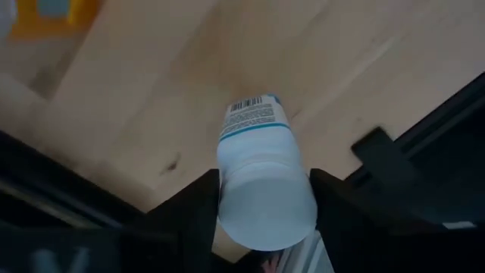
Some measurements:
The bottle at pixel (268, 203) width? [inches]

I'd put it at 1.3 in.

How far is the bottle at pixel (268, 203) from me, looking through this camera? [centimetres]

Around 8.7 cm.

